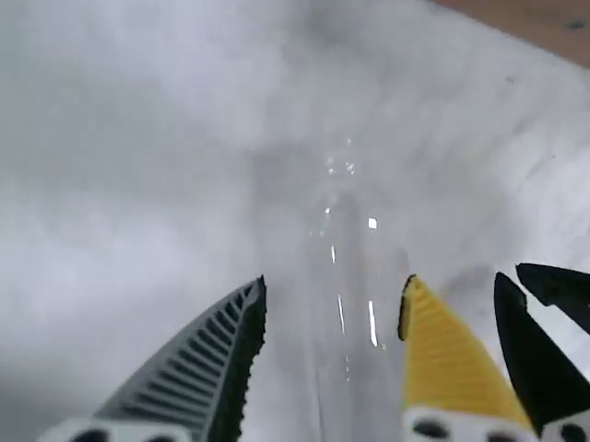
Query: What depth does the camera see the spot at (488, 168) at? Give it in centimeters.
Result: 16.3cm
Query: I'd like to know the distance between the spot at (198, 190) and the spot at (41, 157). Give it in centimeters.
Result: 5.6cm
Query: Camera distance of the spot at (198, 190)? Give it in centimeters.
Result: 15.8cm
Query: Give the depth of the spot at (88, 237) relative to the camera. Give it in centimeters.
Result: 16.0cm
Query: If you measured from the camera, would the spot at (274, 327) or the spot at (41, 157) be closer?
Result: the spot at (41, 157)
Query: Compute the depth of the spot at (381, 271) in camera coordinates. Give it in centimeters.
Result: 17.3cm
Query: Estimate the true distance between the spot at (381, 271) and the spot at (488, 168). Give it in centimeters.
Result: 5.8cm
